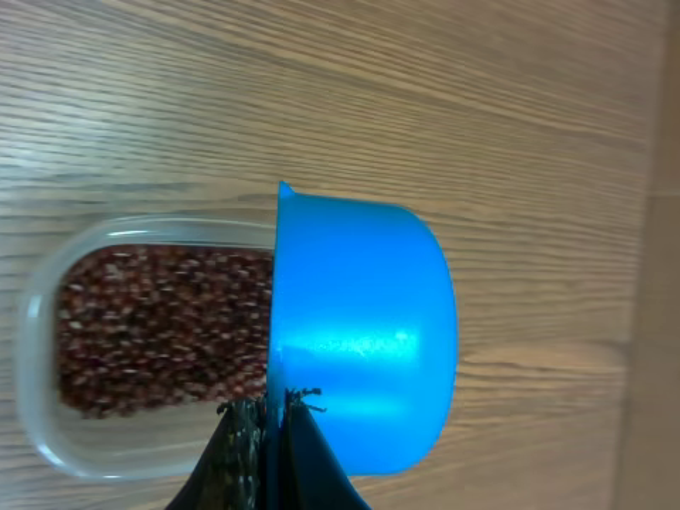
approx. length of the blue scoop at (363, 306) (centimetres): 6.6
